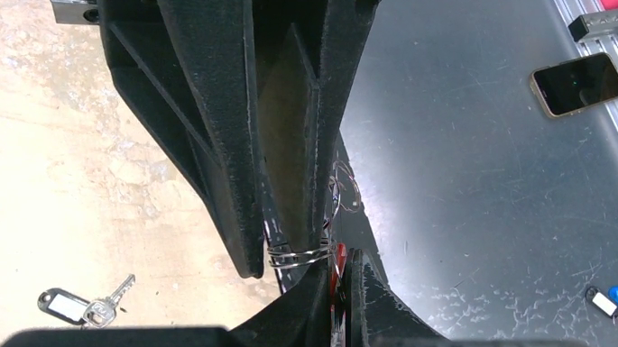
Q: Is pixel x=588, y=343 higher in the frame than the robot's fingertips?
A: no
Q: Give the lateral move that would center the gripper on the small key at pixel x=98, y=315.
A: left: 24.5 cm
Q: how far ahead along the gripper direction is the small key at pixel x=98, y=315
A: approximately 7.4 cm
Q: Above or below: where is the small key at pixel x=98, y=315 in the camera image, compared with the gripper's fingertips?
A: below
